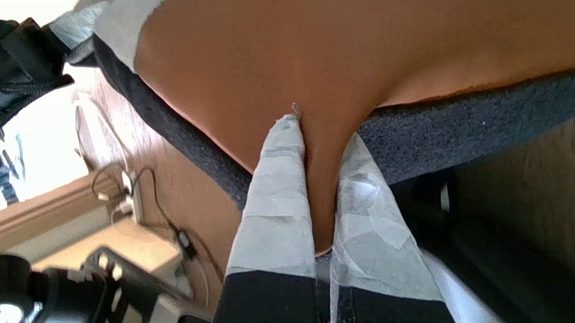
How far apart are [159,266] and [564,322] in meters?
1.22

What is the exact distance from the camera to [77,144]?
1883mm

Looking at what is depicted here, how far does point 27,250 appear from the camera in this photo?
145.9 centimetres

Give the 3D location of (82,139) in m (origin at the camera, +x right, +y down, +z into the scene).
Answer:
(-0.893, -0.097, 1.791)

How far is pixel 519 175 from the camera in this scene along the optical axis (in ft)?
1.88

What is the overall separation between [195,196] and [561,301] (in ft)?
3.26

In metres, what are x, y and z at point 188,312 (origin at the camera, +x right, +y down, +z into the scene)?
(-0.152, 0.231, 0.639)

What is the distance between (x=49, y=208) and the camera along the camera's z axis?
1513 millimetres

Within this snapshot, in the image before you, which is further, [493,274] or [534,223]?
[534,223]

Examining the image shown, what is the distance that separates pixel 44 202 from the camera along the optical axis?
5.036 feet

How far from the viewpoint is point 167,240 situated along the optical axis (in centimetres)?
149.9

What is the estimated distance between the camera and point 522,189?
1.888 feet

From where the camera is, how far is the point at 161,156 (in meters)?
1.32

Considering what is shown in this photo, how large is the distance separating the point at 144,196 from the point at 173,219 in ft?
0.59

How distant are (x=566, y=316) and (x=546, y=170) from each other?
0.20m

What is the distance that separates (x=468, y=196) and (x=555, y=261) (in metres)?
0.14

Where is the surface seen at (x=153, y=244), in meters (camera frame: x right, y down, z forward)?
(-0.484, 0.299, 1.497)

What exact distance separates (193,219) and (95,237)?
525 millimetres

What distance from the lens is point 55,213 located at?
4.974ft
